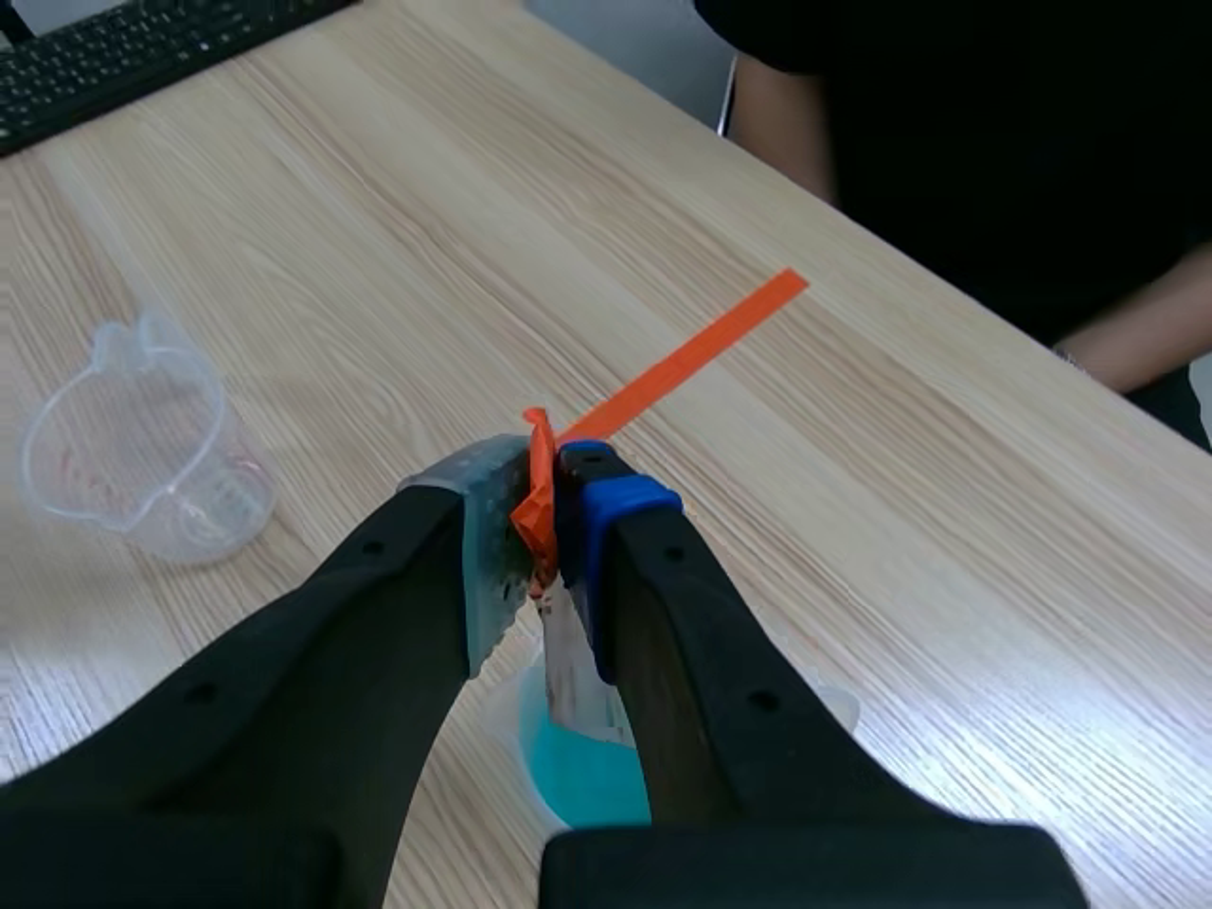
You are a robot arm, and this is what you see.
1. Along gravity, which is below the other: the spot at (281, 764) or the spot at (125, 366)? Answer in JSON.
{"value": "spot at (125, 366)"}
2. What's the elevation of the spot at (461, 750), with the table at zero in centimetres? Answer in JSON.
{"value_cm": 0.0}
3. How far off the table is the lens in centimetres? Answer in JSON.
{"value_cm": 37.1}
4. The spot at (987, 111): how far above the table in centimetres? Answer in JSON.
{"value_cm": 4.2}
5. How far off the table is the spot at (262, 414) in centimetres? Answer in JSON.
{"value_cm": 0.0}
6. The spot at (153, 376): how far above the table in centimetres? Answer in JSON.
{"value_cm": 7.8}
